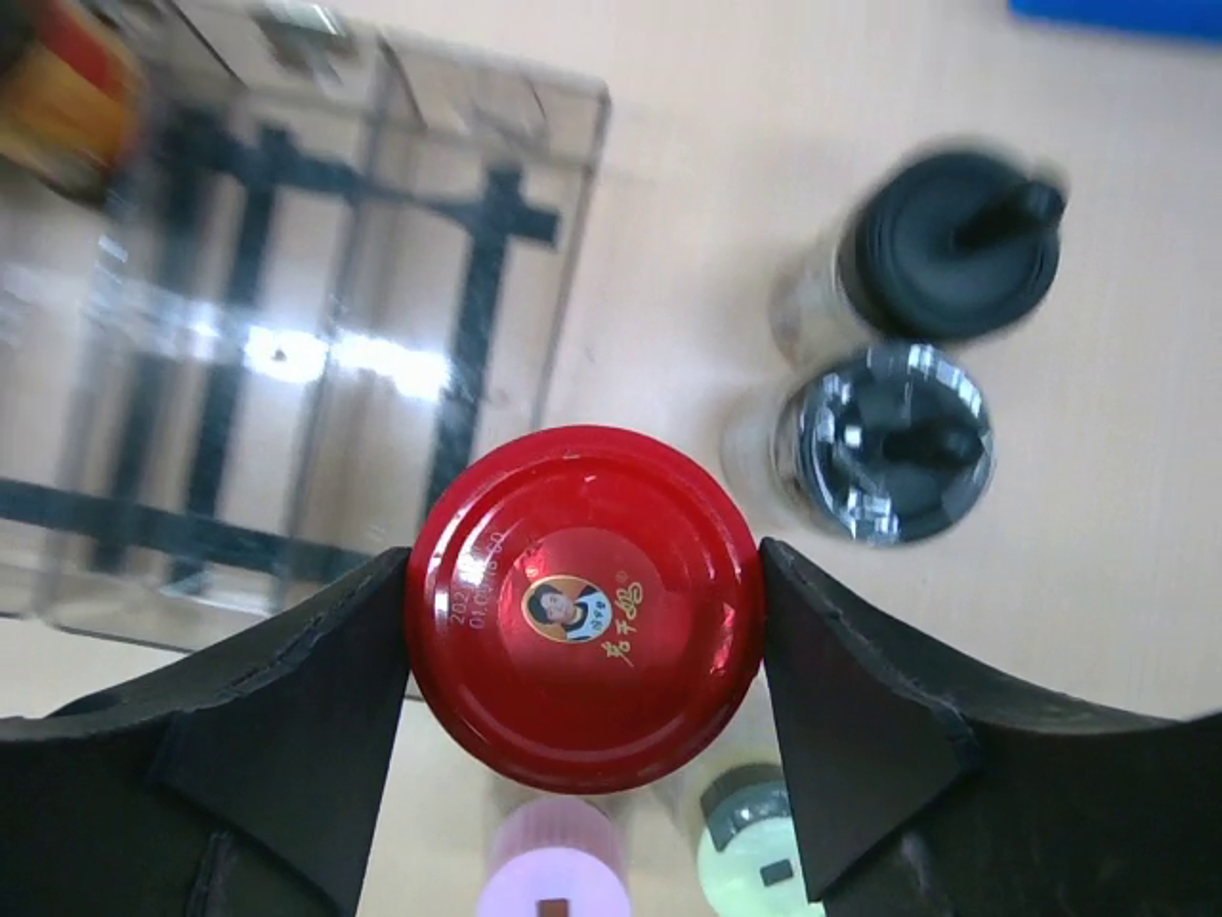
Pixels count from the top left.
> Estimate the dark round lid seen at (951, 249)'s real width, not how big it looks in the image. Tell me briefly.
roughly 6.3 cm
> Guess how far the dark round lid seen at (951, 249) is from the lens. Tell me briefly.
About 22.5 cm.
> To grasp the red lid seen at (587, 593), what opening width is needed? Tell me briefly.
That'd be about 6.3 cm.
> I want to know how far the red lid seen at (587, 593) is from the camera. Tell me briefly.
Looks like 13.3 cm.
